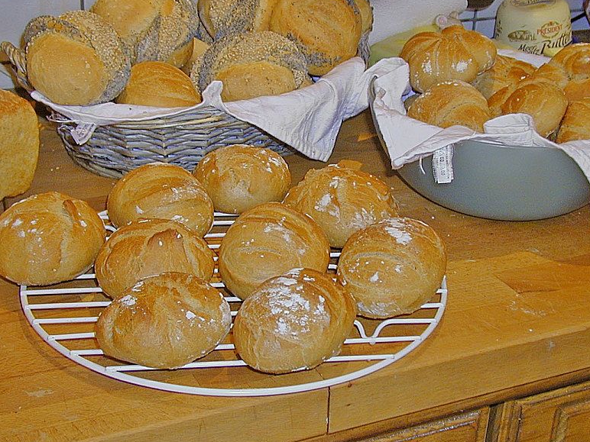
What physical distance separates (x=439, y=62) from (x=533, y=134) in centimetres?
20

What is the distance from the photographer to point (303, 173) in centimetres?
113

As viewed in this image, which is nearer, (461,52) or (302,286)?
(302,286)

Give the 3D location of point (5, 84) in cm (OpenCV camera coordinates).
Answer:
(-50, -24, 133)

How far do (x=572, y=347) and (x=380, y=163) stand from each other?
45 centimetres

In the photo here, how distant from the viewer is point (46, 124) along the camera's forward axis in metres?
1.27

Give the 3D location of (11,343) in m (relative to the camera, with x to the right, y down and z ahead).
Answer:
(-0.28, 0.12, 0.77)

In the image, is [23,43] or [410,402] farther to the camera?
[23,43]

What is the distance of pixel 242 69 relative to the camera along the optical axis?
1.05 metres

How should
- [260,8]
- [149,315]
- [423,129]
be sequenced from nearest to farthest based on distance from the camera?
[149,315], [423,129], [260,8]

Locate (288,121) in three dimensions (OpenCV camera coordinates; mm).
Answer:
(-9, -134, 1023)

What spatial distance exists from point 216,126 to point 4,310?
36cm

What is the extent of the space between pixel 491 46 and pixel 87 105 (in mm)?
562

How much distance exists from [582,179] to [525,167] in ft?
0.25

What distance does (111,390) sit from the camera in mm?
707

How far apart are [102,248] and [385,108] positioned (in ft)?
1.37

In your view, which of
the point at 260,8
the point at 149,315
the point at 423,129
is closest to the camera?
the point at 149,315

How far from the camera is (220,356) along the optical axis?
2.46 ft

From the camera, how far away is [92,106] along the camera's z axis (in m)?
1.01

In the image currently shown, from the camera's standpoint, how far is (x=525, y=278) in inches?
35.5

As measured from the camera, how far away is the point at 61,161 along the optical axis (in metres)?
1.16

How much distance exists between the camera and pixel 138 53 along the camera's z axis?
1101 mm
